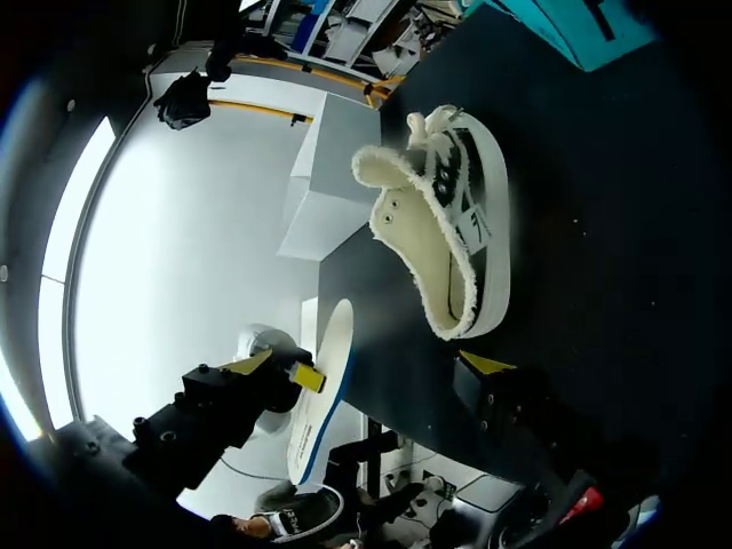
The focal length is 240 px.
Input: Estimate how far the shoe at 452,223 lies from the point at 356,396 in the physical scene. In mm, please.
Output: 400 mm
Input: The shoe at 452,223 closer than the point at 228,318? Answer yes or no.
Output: yes
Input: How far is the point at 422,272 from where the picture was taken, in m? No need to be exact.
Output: 0.23 m
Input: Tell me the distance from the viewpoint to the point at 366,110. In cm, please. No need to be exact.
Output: 48 cm
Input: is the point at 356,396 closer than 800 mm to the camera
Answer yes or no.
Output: yes
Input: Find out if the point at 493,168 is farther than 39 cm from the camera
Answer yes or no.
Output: no
